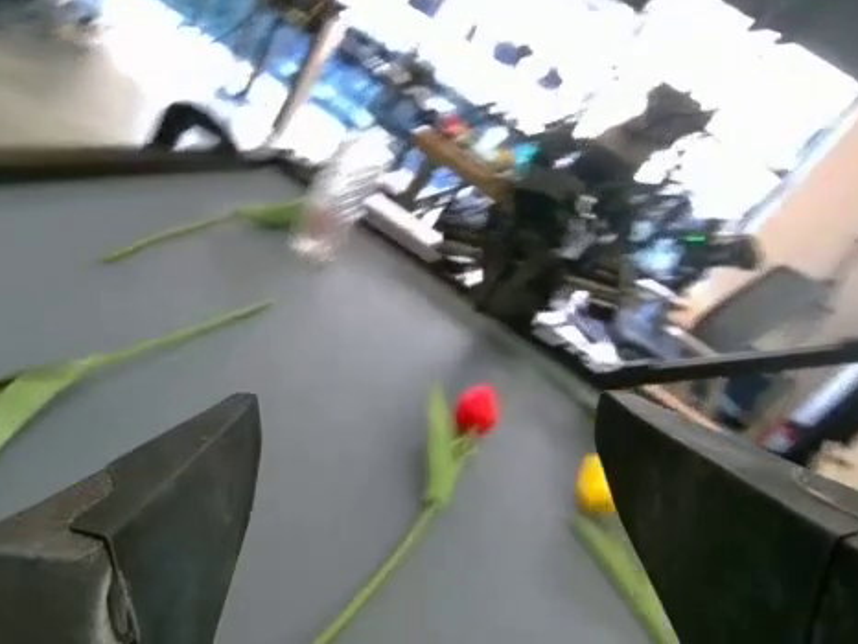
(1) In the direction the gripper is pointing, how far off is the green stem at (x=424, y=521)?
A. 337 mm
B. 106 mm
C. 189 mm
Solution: C
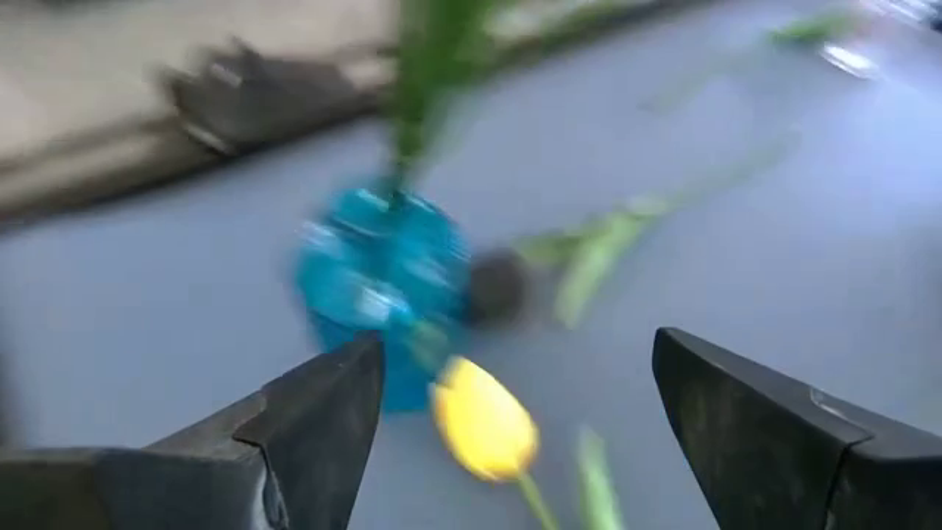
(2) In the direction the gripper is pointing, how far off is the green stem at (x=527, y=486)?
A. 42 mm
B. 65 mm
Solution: B
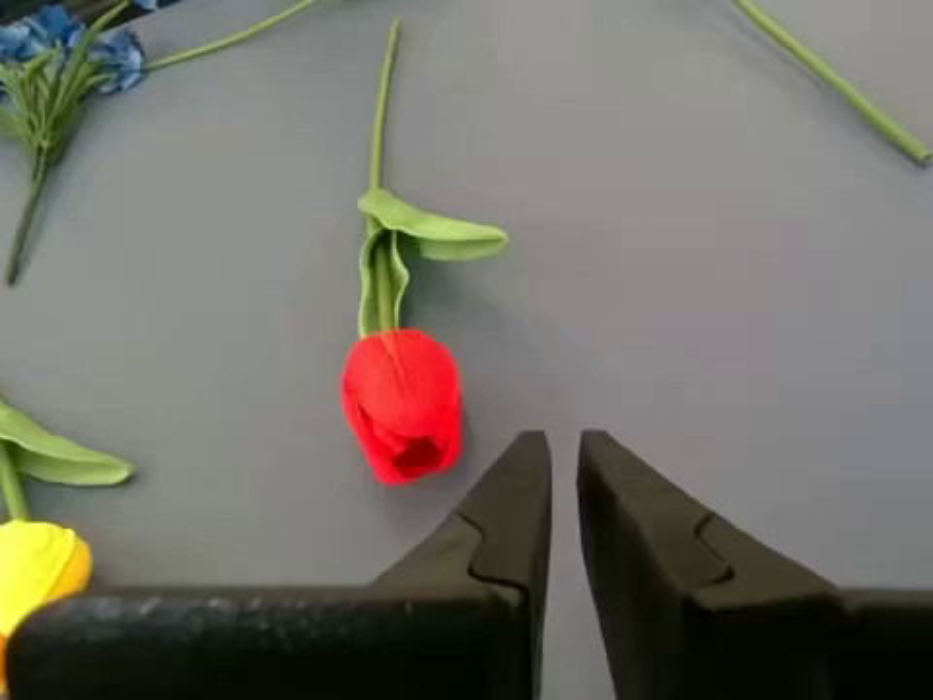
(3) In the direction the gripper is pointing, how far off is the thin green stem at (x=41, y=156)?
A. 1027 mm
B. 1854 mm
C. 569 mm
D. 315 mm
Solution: D
